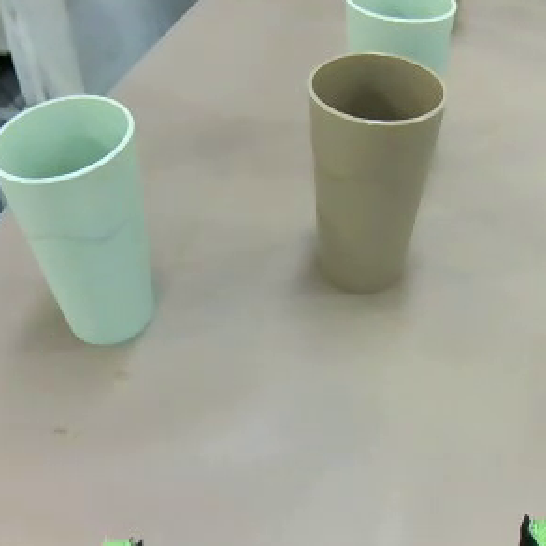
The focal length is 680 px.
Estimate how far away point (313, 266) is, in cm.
52.8
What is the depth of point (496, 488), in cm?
40.6
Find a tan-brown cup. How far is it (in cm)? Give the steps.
Location: (373, 215)
Opposite edges: (315, 172), (427, 172)
Apparent size = 427 − 315 = 112 px
Real size ≈ 7.3 cm
Depth = focal length × real size / apparent size = 680 × 7.3 / 112 = 44.3 cm
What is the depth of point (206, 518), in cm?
40.2
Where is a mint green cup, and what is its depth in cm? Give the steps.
Location: (103, 229)
Opposite edges: (22, 228), (142, 214)
Apparent size = √((142 − 22)² + (228 − 214)²) = 121 px
Real size ≈ 7.5 cm
Depth = focal length × real size / apparent size = 680 × 7.5 / 121 = 42.1 cm
